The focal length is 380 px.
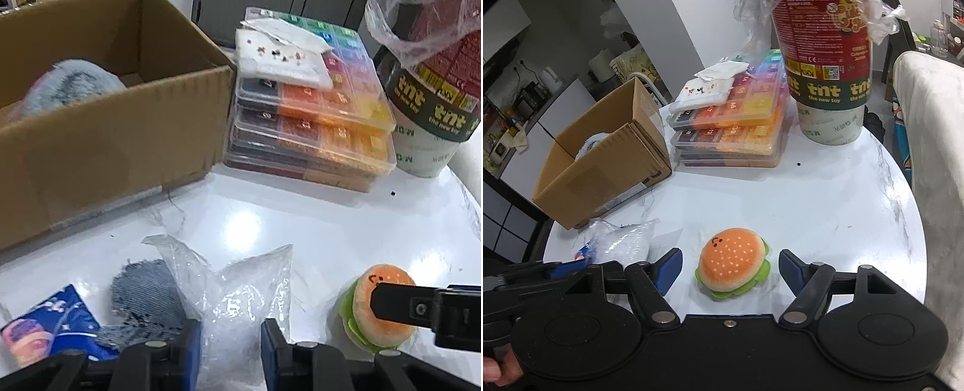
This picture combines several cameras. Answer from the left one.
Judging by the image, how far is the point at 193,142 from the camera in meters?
0.234

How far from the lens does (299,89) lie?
288 millimetres

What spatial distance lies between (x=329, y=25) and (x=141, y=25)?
8.39 inches

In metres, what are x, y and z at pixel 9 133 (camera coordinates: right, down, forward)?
(-0.110, -0.033, 0.157)

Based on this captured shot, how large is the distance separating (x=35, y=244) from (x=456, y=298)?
24.3 centimetres

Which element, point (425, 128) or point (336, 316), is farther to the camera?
point (425, 128)

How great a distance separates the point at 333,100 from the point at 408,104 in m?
0.077

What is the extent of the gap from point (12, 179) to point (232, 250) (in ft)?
0.481

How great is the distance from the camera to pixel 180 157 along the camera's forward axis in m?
0.237

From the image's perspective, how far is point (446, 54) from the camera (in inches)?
10.13

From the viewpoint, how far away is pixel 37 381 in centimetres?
7.4

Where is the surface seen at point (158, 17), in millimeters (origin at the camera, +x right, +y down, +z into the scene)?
(-65, -147, 281)

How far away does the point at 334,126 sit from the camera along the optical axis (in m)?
0.289

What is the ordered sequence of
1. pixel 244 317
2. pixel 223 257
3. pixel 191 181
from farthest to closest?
pixel 191 181
pixel 223 257
pixel 244 317

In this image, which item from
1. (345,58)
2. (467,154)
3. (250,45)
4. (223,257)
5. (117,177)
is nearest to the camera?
(117,177)

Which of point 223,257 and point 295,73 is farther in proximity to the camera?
point 295,73

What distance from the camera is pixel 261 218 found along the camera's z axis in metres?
0.276

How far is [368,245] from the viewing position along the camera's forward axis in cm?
27.9

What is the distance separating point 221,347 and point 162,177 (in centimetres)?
13.3

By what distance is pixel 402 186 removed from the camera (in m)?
0.332

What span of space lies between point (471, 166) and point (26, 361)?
3.190 ft

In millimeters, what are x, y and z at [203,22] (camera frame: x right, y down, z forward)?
(-184, -890, 1795)

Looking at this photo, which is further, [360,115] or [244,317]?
[360,115]
